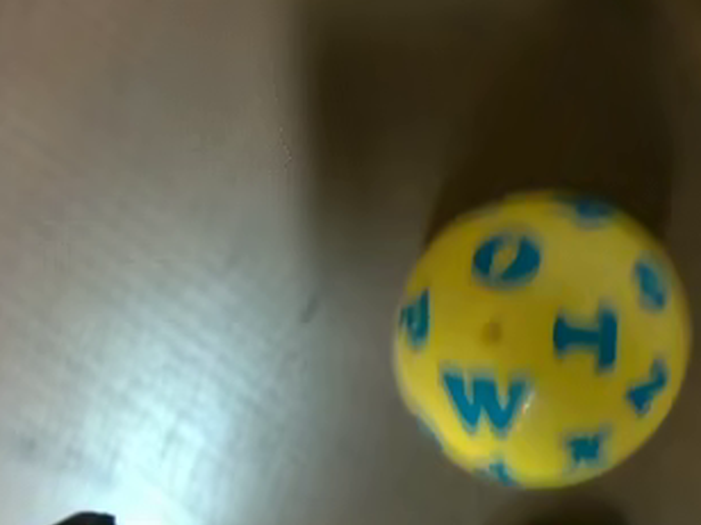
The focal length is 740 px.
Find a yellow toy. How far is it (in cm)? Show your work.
Position in the image: (540, 342)
Edges: (394, 340), (688, 340)
Span in the image = 688 - 394 = 294 px
Physical span ~ 6.5 cm
Depth = focal length * physical span / span in the image = 740 * 6.5 / 294 = 16.4 cm
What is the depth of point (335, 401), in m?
0.202
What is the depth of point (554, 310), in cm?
15.0
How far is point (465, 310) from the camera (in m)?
0.154
